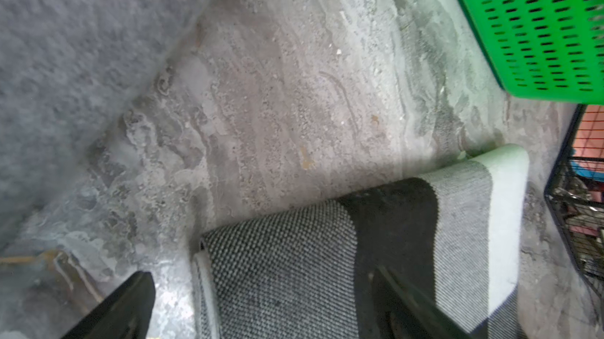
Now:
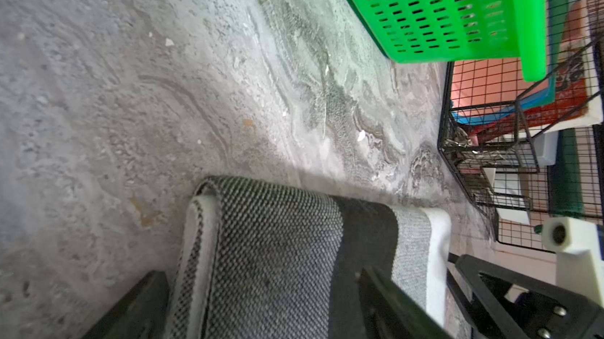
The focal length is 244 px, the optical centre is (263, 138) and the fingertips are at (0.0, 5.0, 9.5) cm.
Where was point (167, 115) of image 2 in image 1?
[328, 100]
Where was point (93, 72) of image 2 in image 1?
[299, 64]
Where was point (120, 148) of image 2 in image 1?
[302, 114]
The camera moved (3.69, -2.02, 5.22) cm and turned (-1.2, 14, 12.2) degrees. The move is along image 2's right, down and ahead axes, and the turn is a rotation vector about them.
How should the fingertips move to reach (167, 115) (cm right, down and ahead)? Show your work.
Match in image 1: (328, 100)
Lens distortion: small
Corrected for the turn = (328, 100) rotated by (1.2, -14, -12.2) degrees = (258, 90)
Shift in x = 258 - 167 = 91 px
Pixels from centre = 258 - 263 = -5 px
Depth = (focal length * move right - pixels from centre * move ahead) / shift = (244 * 3.69 - (-5) * 5.22) / 91 = (900.36 - (-26.1)) / 91 = 926.46 / 91 = 10.2 cm
Right of the camera = (x - centre x) * depth / focal length = (167 - 263) * 10.2 / 244 = -4.0 cm
Down from the camera = (y - centre y) * depth / focal length = (115 - 138) * 10.2 / 244 = -1.0 cm
Offset = (right, down, depth) - fingertips = (-4.0, -1.0, 10.2) - (0.0, 5.0, 9.5) = (-4.0, -6.0, 0.7) cm
Between the fingers? no
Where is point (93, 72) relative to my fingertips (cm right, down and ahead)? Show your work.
Match in image 1: (299, 64)
Lens distortion: small
Corrected for the turn = (299, 64) rotated by (1.2, -14, -12.2) degrees = (222, 59)
Shift in x = 222 - 93 = 129 px
Pixels from centre = 222 - 263 = -41 px
Depth = (focal length * move right - pixels from centre * move ahead) / shift = (244 * 3.69 - (-41) * 5.22) / 129 = (900.36 - (-214.02)) / 129 = 1114.38 / 129 = 8.6 cm
Right of the camera = (x - centre x) * depth / focal length = (93 - 263) * 8.6 / 244 = -6.0 cm
Down from the camera = (y - centre y) * depth / focal length = (72 - 138) * 8.6 / 244 = -2.3 cm
Offset = (right, down, depth) - fingertips = (-6.0, -2.3, 8.6) - (0.0, 5.0, 9.5) = (-6.0, -7.3, -0.9) cm
Between the fingers? no
